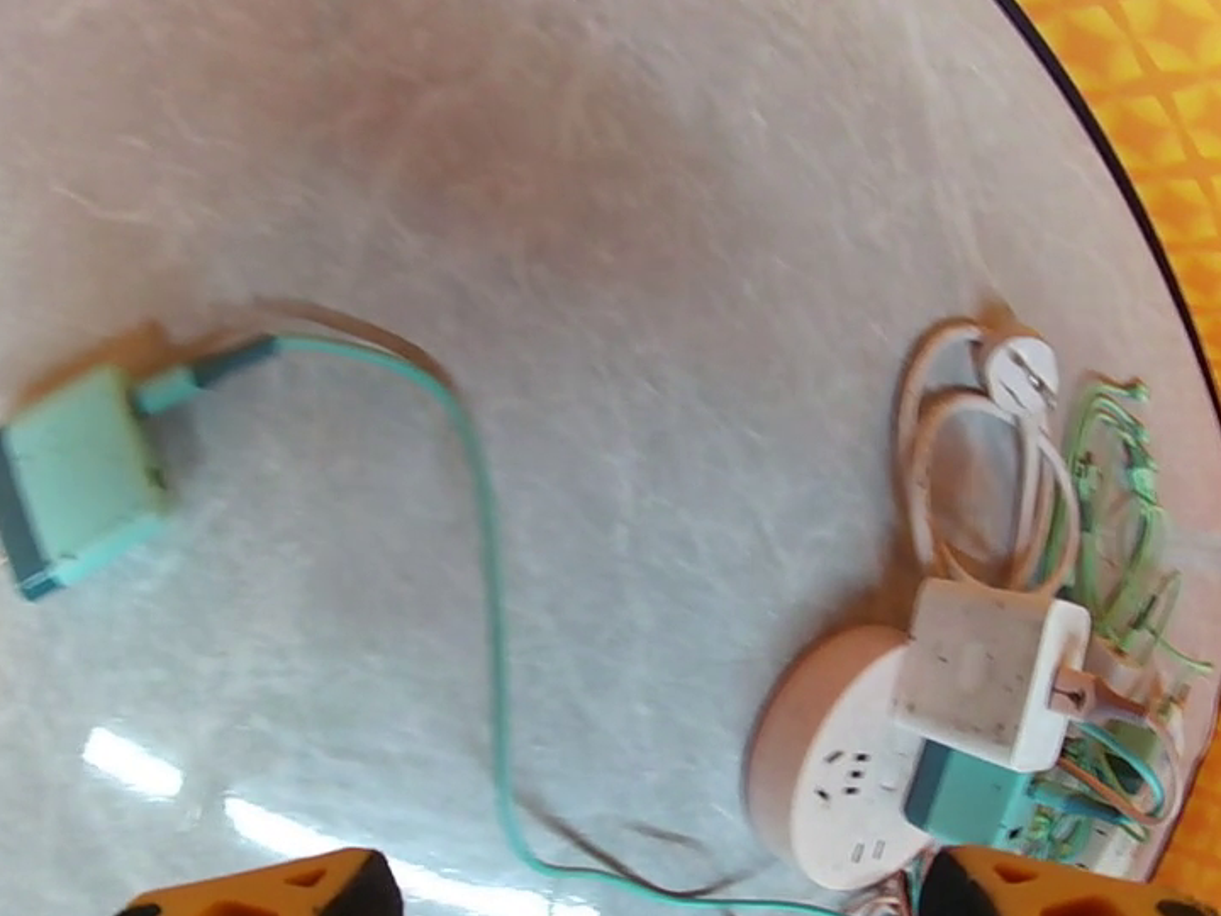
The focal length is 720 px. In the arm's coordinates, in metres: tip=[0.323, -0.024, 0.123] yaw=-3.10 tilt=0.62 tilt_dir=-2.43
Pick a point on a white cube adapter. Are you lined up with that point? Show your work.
White cube adapter: at (991, 672)
Going straight down, the gripper lands at: (450, 663)
Error right in the image ~ 0.146 m
Error up in the image ~ -0.009 m
Image right, in the arm's axes = (cos(yaw), sin(yaw)) = (cos(-3.10), sin(-3.10)) = (-0.999, -0.042)
Image up, in the arm's axes = (-sin(yaw), cos(yaw)) = (0.042, -0.999)
Move = error right * image right + error up * image up = 0.146 * (-0.999, -0.042) + (-0.009) * (0.042, -0.999) = (-0.146, 0.003) m
Goal = tip + move = (0.323, -0.024) + (-0.146, 0.003) = (0.177, -0.021) m
Distance to move = sqrt((-0.146)**2 + 0.003**2) = 0.146 m
Lined up (within 0.02 m)? 0.146 >= 0.02, so no
